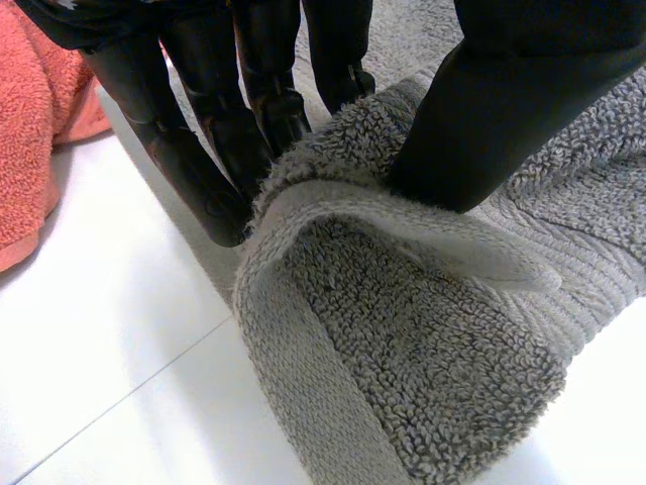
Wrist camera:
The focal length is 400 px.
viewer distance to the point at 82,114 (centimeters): 24
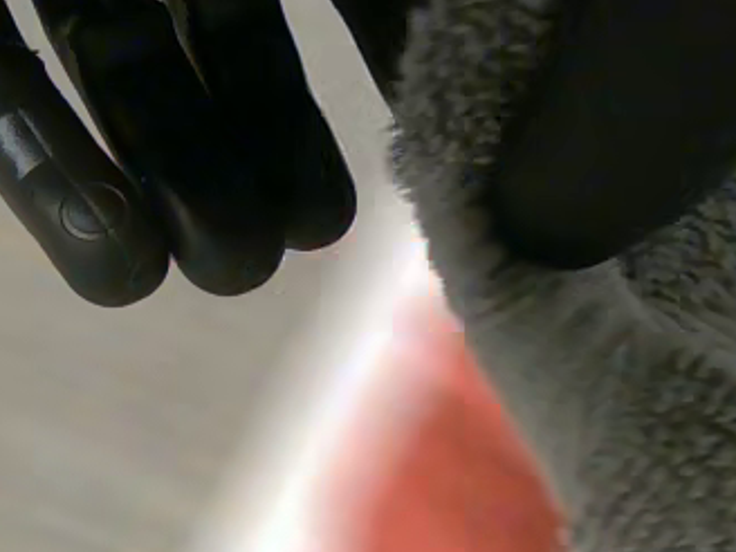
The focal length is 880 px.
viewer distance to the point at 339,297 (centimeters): 60
